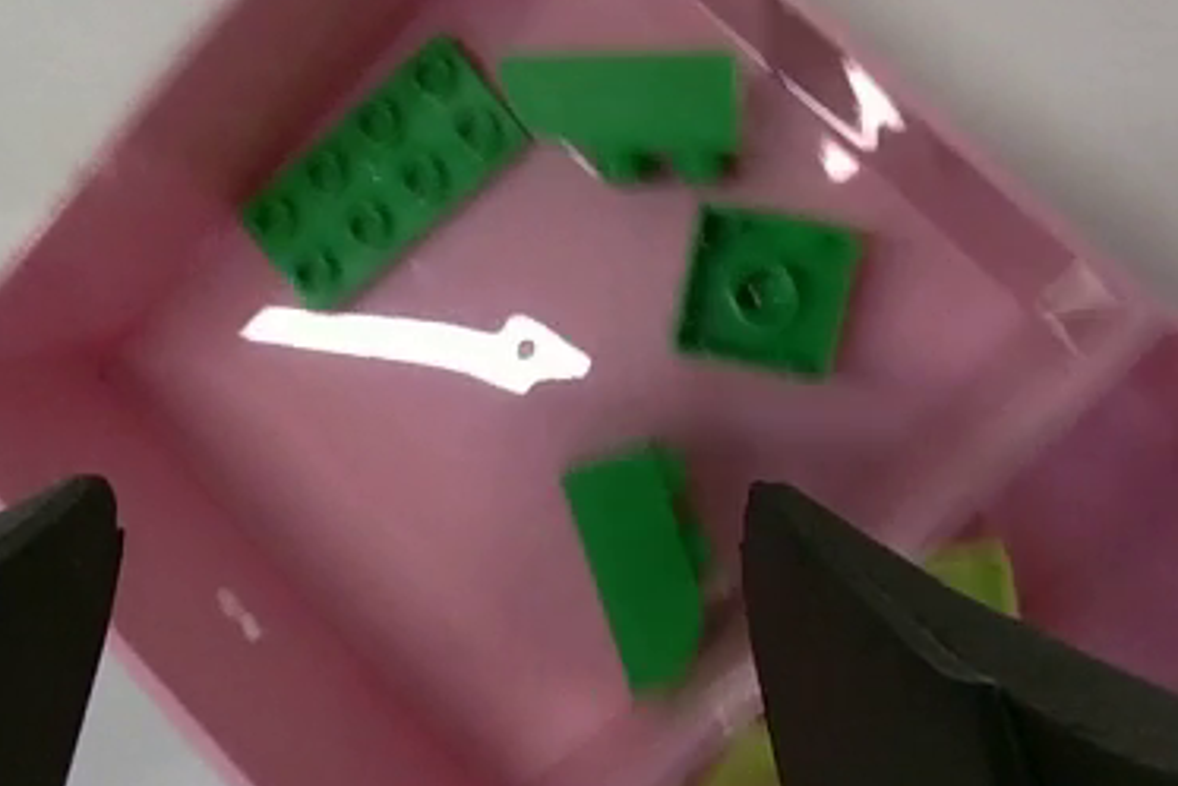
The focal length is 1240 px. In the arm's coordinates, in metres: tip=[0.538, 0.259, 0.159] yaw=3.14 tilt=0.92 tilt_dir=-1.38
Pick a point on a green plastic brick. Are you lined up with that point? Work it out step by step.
Green plastic brick: pixel (434, 137)
Where the gripper would land, going straight down: (575, 458)
Offset right in the picture ~ -0.033 m
Offset up in the picture ~ 0.069 m
Picture right, in the arm's axes = (cos(yaw), sin(yaw)) = (cos(3.14), sin(3.14)) = (-1.000, 0.002)
Picture up, in the arm's axes = (-sin(yaw), cos(yaw)) = (-0.002, -1.000)
Move = offset right * picture right + offset up * picture up = -0.033 * (-1.000, 0.002) + 0.069 * (-0.002, -1.000) = (0.033, -0.069) m
Target = tip + move = (0.538, 0.259) + (0.033, -0.069) = (0.571, 0.190) m
Distance to move = sqrt(0.033**2 + (-0.069)**2) = 0.076 m
Lined up (within 0.02 m)? 0.076 >= 0.02, so no
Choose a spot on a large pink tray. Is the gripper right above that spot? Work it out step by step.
Large pink tray: pixel (358, 595)
Where the gripper would land, going straight down: (575, 458)
Offset right in the picture ~ -0.055 m
Offset up in the picture ~ -0.034 m
Picture right, in the arm's axes = (cos(yaw), sin(yaw)) = (cos(3.14), sin(3.14)) = (-1.000, 0.002)
Picture up, in the arm's axes = (-sin(yaw), cos(yaw)) = (-0.002, -1.000)
Move = offset right * picture right + offset up * picture up = -0.055 * (-1.000, 0.002) + (-0.034) * (-0.002, -1.000) = (0.055, 0.034) m
Target = tip + move = (0.538, 0.259) + (0.055, 0.034) = (0.593, 0.293) m
Distance to move = sqrt(0.055**2 + 0.034**2) = 0.065 m
Lined up (within 0.02 m)? 0.065 >= 0.02, so no
